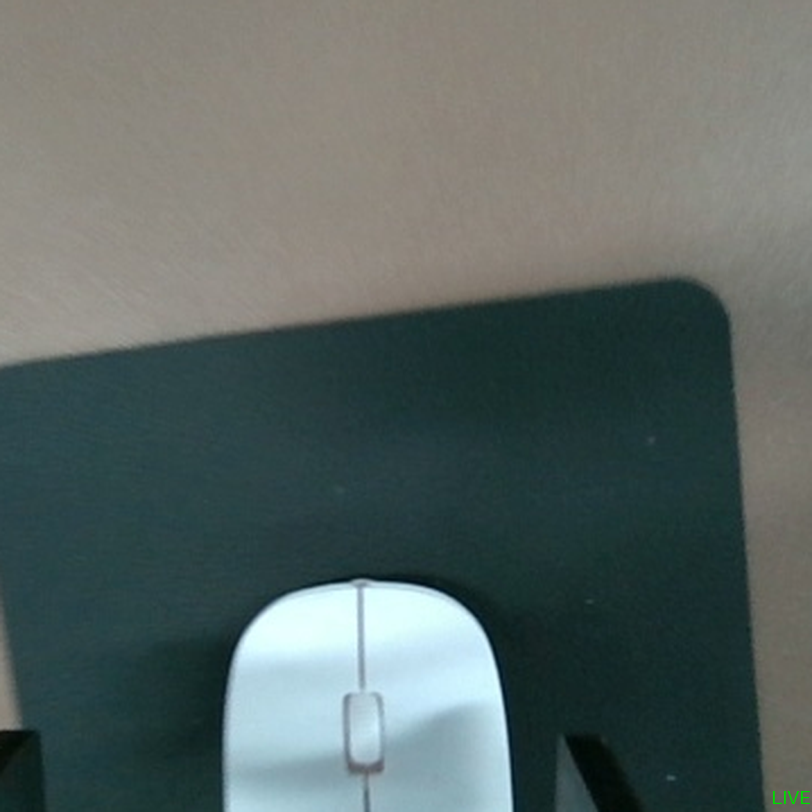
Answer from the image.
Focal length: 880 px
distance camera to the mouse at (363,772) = 17 centimeters
